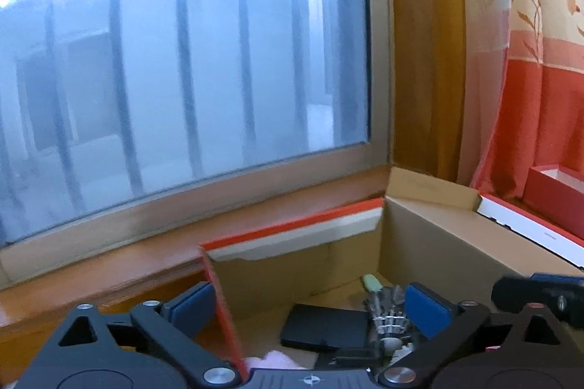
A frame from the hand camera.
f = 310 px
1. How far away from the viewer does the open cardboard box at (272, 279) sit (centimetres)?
About 36 cm.
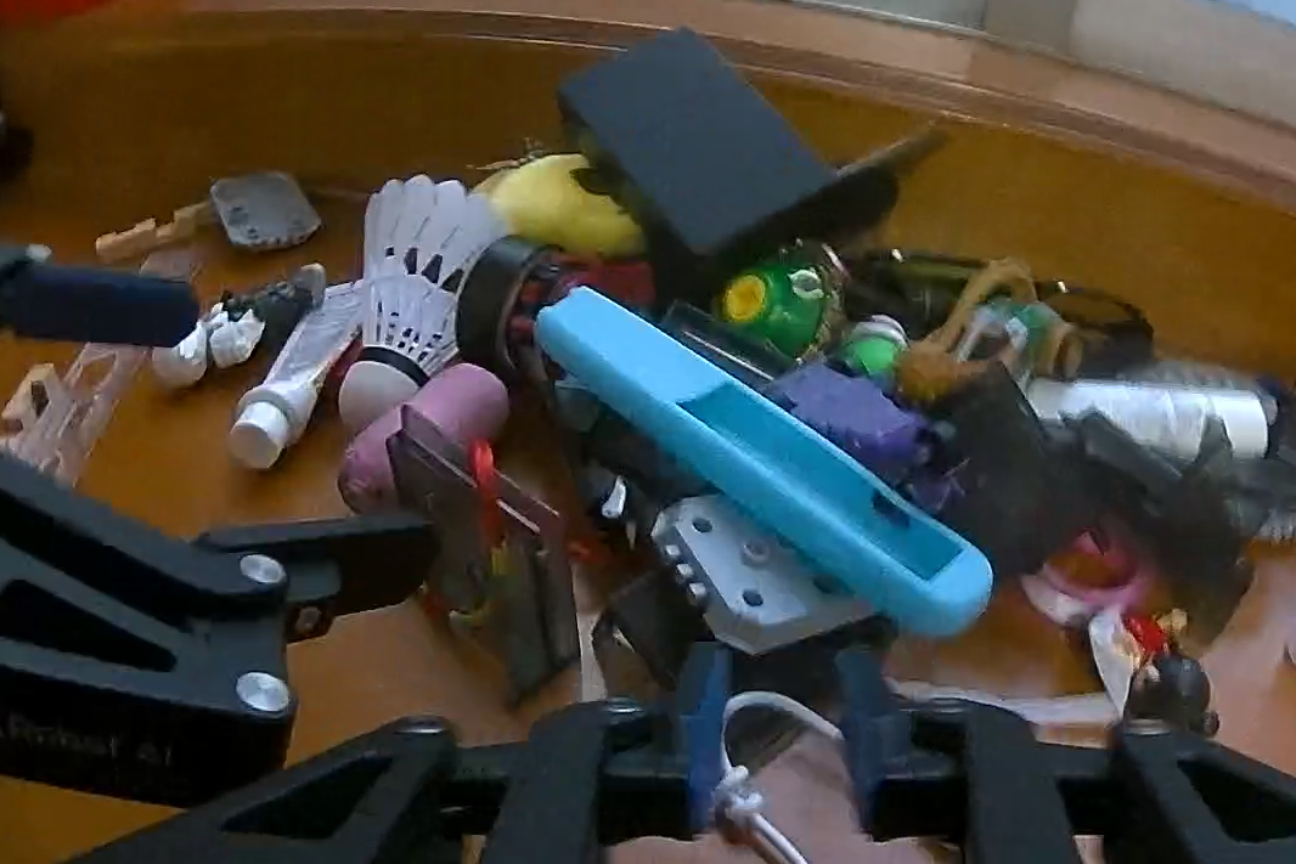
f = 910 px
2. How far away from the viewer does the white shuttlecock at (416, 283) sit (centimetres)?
About 28 cm.
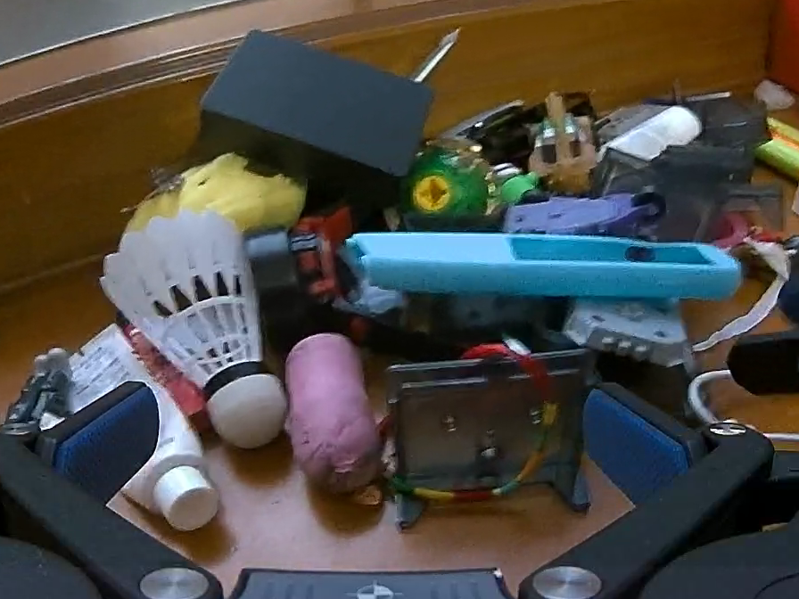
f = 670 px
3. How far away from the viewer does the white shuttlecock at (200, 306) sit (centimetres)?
About 24 cm.
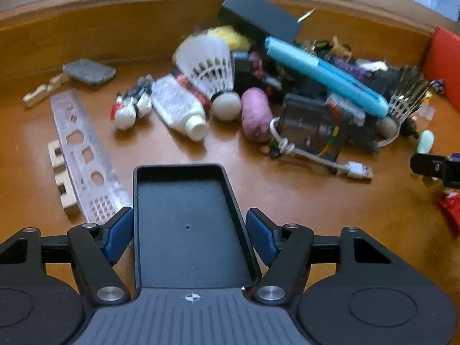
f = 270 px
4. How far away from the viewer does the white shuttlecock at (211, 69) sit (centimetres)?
About 27 cm.
